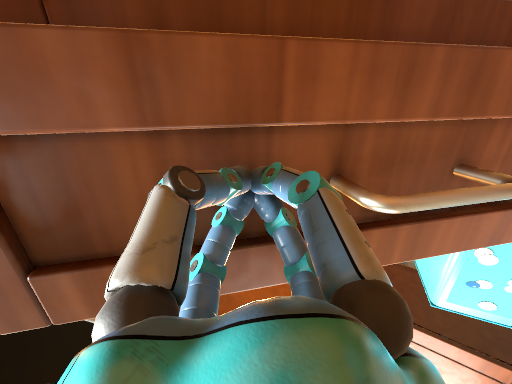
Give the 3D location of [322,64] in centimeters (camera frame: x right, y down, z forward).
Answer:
(3.5, -6.8, 11.3)

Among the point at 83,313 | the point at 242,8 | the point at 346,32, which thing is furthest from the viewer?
the point at 346,32

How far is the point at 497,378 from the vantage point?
61.1cm

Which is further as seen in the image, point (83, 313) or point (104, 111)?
point (83, 313)

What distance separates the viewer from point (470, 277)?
440 mm

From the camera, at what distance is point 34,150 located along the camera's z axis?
10.9 centimetres

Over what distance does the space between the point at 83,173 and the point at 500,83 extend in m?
0.265

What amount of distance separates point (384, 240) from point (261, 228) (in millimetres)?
104

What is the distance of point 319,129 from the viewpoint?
13.6 cm

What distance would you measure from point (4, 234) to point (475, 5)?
408 millimetres

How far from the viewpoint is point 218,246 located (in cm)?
10.9

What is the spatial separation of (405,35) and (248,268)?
25.3 centimetres

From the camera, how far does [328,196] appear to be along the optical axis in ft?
0.220

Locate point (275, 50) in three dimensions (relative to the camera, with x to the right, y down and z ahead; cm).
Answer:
(1.0, -7.1, 10.6)

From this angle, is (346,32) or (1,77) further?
(346,32)

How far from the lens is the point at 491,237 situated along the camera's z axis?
8.07 inches

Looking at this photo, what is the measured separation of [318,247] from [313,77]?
97mm

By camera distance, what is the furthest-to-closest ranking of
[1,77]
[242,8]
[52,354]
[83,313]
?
[52,354] → [242,8] → [83,313] → [1,77]

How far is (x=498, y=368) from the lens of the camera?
0.601 meters

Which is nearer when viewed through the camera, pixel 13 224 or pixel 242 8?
pixel 13 224

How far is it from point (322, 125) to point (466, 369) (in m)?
0.987

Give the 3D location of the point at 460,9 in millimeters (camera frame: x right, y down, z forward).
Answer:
(193, -172, 201)

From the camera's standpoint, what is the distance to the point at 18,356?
0.613 m
